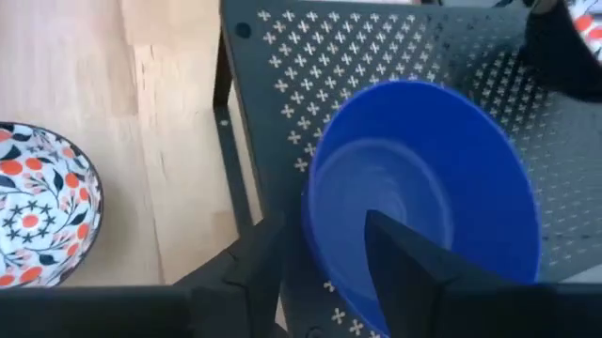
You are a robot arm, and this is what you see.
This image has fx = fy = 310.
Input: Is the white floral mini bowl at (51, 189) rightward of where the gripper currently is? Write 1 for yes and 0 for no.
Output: 0
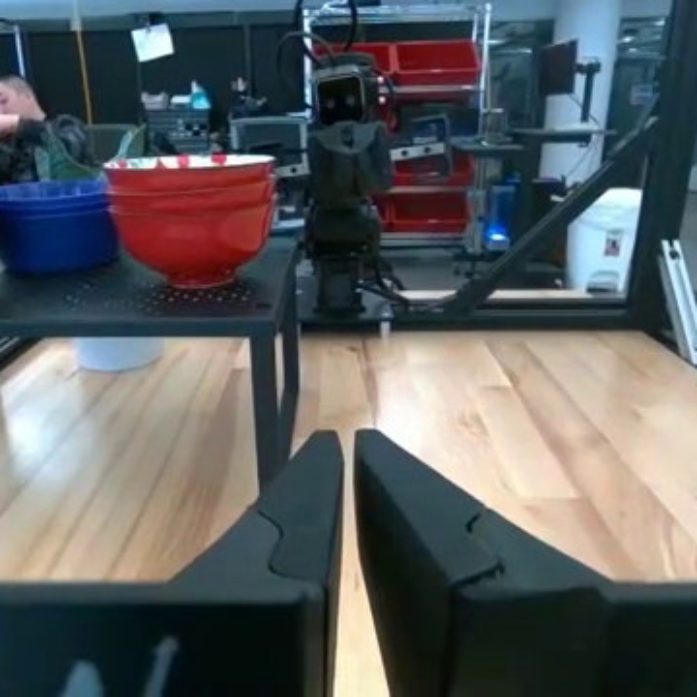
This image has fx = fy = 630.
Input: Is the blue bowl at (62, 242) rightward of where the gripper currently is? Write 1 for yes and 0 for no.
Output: 0
